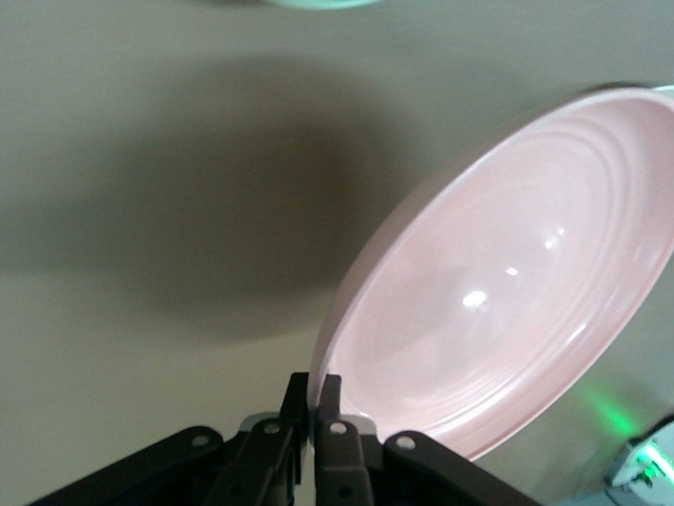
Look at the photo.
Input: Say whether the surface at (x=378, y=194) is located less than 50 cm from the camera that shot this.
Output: yes
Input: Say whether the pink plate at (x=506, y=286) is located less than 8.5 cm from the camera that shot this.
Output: no
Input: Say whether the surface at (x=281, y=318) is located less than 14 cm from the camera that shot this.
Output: no
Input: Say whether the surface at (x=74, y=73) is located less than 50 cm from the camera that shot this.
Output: yes
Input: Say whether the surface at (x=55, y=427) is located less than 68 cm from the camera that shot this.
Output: yes
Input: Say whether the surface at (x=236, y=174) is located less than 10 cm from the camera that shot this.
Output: no
